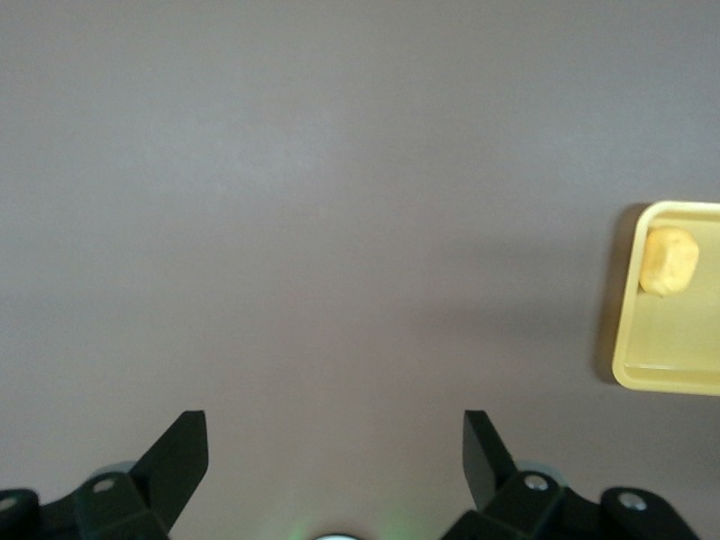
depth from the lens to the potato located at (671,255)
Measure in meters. 0.56
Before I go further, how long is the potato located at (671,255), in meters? 0.09
